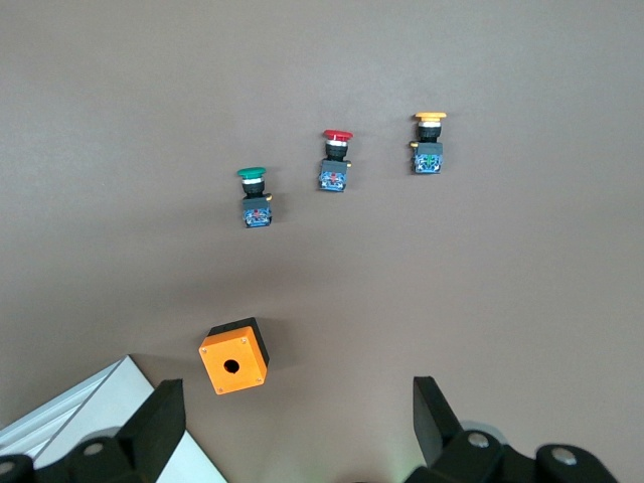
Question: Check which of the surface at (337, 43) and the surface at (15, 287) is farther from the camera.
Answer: surface at (15, 287)

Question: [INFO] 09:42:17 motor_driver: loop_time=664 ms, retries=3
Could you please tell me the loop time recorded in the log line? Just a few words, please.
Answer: 664 ms

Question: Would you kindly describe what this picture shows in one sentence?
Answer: Three small push-button switches with coloured caps and an orange and black box with a hole sit on a plain surface, with black gripper parts and a white object along the bottom edge.

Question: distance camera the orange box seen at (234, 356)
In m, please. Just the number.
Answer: 0.538

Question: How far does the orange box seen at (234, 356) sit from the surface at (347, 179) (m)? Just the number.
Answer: 0.290

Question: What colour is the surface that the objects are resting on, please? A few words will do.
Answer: Greyish beige

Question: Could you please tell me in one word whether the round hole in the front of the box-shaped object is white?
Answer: Black

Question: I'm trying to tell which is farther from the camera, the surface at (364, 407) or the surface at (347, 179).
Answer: surface at (364, 407)

